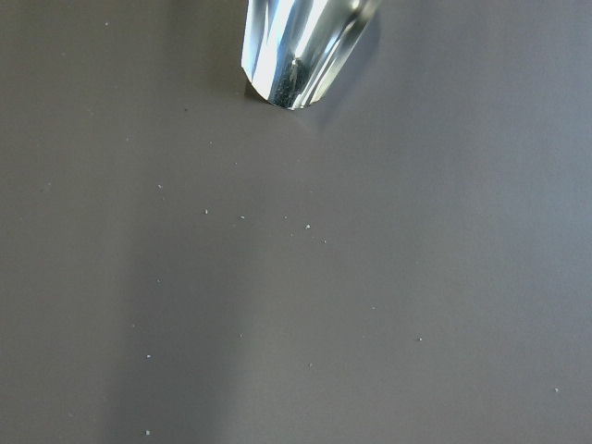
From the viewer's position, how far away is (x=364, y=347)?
1.073 ft

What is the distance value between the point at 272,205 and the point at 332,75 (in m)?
0.11

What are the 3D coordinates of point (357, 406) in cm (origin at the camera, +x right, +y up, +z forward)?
(4.6, -14.1, 32.5)

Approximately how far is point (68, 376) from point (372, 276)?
24.9cm

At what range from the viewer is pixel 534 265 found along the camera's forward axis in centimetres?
32.6

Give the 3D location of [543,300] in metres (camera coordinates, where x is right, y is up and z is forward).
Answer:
(0.187, -0.060, 0.325)

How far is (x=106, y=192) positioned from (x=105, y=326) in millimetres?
105

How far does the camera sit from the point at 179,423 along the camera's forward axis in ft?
1.08

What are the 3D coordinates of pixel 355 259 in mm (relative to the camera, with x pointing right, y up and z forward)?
(45, -30, 331)

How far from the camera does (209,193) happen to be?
13.27 inches

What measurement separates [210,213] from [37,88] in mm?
175

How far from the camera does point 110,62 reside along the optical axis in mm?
345

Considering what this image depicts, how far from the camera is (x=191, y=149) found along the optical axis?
0.34 metres

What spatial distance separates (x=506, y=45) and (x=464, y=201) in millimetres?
128

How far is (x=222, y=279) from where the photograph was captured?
1.093 feet

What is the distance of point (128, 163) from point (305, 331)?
193mm

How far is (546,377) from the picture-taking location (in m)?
0.32

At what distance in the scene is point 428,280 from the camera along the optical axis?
1.077 feet
